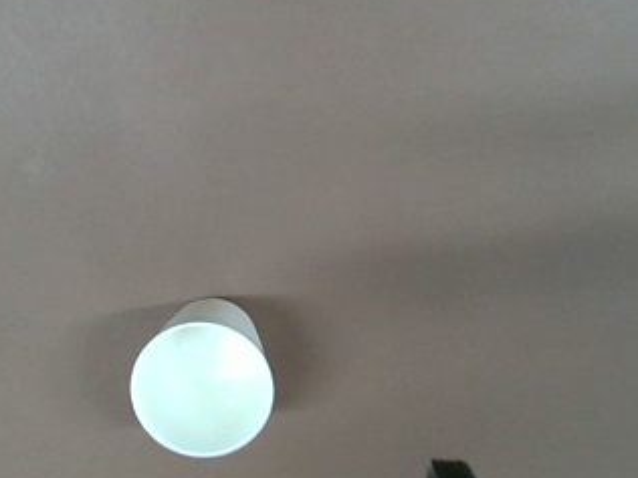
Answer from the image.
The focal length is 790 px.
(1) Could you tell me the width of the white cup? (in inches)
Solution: about 3 inches
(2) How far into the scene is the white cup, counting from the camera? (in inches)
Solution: about 16 inches
